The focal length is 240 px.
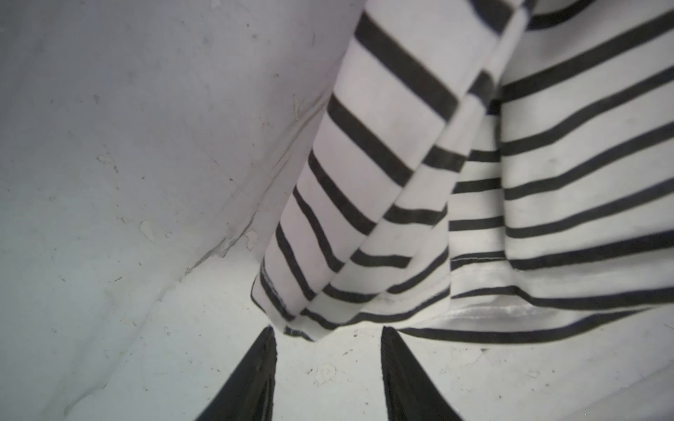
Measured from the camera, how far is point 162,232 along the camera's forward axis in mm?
126

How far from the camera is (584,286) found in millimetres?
100

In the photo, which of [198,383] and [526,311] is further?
[198,383]

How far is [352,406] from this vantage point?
15.6 cm

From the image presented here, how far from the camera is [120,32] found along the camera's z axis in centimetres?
10.1

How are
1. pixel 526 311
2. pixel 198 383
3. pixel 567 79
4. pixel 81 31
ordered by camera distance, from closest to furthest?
1. pixel 567 79
2. pixel 81 31
3. pixel 526 311
4. pixel 198 383

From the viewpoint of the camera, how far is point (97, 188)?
0.120 metres

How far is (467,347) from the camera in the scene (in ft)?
0.456

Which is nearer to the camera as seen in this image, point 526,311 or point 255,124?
point 255,124

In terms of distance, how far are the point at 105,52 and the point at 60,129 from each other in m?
0.043

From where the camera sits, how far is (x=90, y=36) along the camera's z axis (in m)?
0.102

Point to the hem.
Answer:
(292, 320)

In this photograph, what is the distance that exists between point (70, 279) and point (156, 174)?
86mm

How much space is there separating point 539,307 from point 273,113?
16.8 cm

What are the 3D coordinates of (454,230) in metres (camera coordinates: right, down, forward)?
(0.060, 0.011, 0.117)

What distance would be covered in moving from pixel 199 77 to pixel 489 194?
140mm

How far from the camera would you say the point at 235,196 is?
0.390ft

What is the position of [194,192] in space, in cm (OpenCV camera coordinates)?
(-7.0, -0.7, 11.9)
